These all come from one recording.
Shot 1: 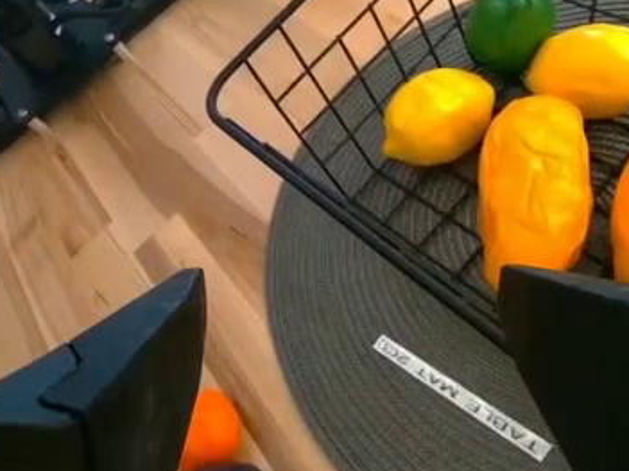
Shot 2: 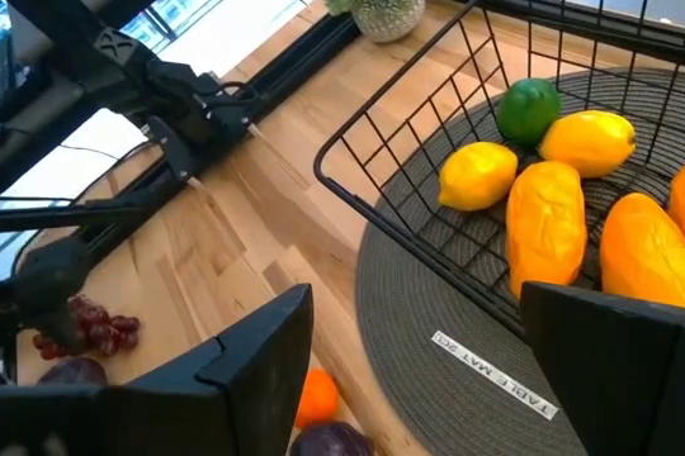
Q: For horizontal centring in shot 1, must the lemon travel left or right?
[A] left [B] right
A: [A]
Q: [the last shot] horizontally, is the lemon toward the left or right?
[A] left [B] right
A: [B]
